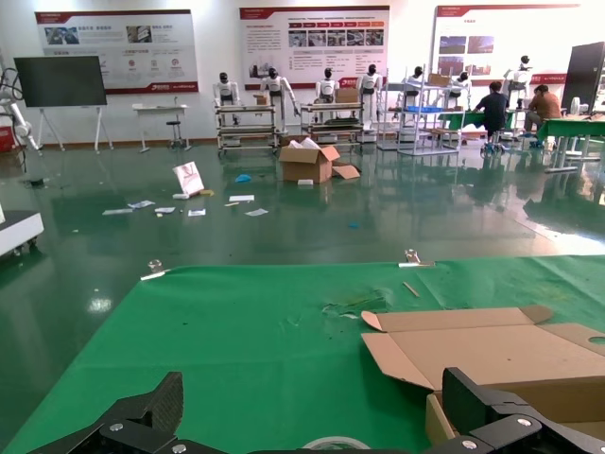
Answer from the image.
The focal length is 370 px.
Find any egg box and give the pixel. I can't spot any egg box.
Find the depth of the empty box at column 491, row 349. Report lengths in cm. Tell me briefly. Along the camera's viewing axis, the empty box at column 491, row 349 is 50 cm out.
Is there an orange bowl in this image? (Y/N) N
